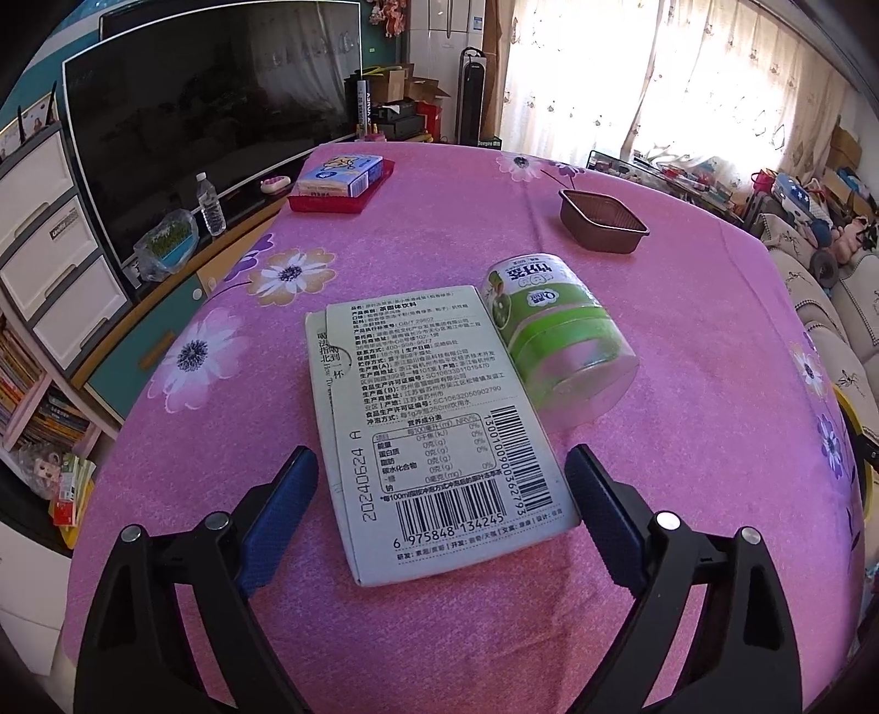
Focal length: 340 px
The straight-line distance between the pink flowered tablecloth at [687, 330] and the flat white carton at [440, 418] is 20.0cm.
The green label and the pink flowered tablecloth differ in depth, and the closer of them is the green label.
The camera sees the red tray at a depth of 25.6cm.
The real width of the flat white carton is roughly 7.3cm.
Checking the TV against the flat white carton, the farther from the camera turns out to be the TV.
